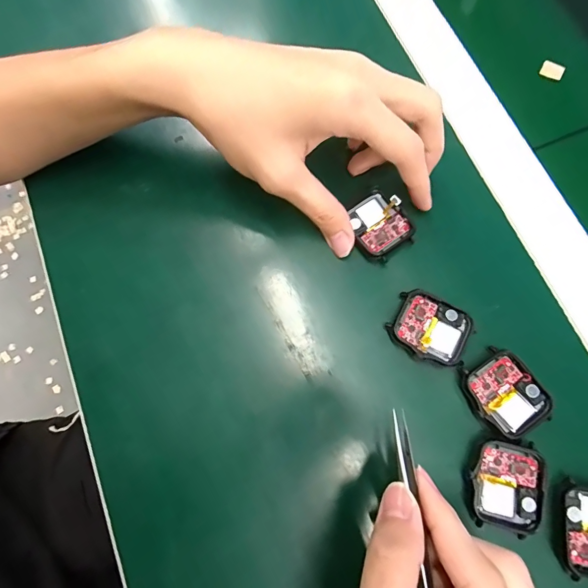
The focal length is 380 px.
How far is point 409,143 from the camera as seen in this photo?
8.21 inches

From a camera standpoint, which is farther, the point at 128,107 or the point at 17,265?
the point at 17,265

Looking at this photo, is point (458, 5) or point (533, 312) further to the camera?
point (458, 5)

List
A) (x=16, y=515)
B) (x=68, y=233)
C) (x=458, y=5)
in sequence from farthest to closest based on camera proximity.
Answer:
(x=458, y=5), (x=16, y=515), (x=68, y=233)

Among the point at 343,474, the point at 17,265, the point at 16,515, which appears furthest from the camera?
the point at 17,265

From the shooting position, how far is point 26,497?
0.328m

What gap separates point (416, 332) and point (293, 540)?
5.62 inches

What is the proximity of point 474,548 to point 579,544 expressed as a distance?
9.0 cm

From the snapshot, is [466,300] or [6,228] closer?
[466,300]

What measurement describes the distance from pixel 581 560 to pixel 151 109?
33.5cm

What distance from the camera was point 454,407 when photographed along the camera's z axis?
23.3 cm

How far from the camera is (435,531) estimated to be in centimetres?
16.5

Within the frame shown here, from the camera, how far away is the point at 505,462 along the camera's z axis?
21.0 cm

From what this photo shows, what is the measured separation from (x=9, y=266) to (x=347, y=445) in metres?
1.166

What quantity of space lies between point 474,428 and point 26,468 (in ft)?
1.217

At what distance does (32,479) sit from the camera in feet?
1.101

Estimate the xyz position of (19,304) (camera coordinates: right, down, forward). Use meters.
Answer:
(-0.737, 0.029, 1.019)

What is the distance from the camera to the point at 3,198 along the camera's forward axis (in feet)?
3.610

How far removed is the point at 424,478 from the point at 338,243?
5.49 inches

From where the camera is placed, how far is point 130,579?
21.3 centimetres

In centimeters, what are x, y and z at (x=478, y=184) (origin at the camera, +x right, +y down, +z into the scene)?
(15.8, -9.4, 32.5)

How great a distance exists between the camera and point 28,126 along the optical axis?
225mm

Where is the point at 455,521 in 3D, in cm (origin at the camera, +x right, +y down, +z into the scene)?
(7.1, 10.0, 16.6)
